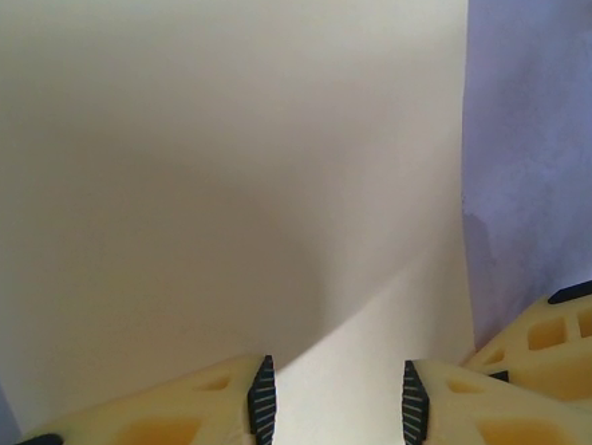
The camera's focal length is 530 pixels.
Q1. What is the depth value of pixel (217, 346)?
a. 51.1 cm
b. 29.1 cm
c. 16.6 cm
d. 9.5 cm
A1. d. 9.5 cm

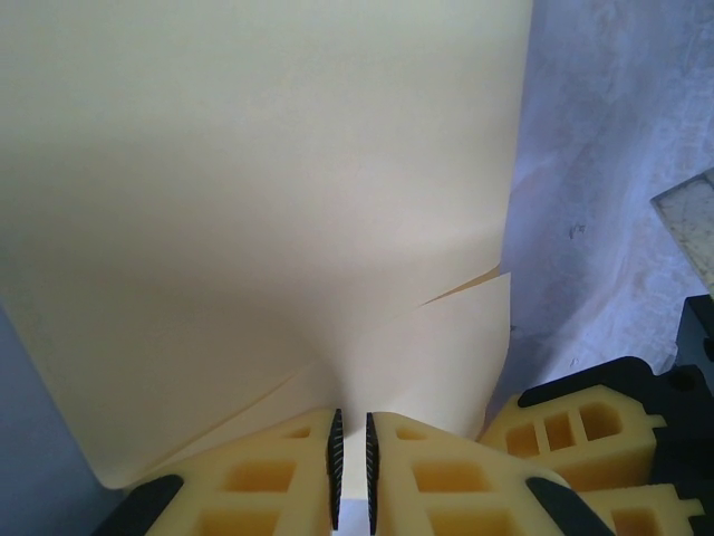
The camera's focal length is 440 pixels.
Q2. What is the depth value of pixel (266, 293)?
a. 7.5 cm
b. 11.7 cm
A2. a. 7.5 cm

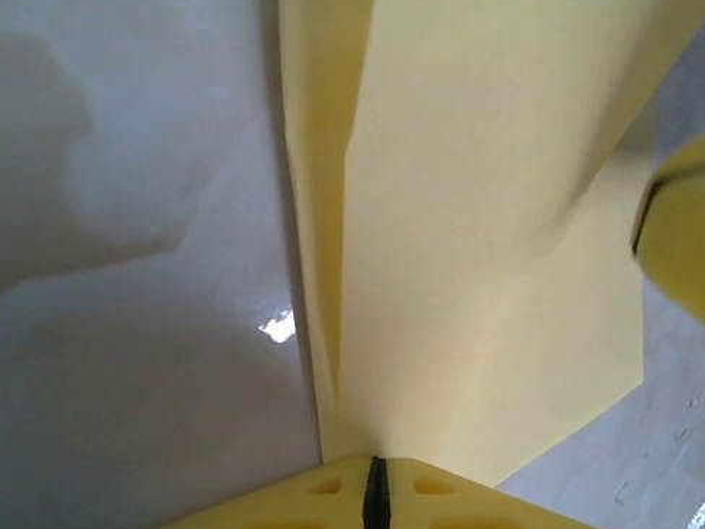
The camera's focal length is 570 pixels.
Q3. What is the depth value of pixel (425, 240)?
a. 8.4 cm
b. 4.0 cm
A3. a. 8.4 cm

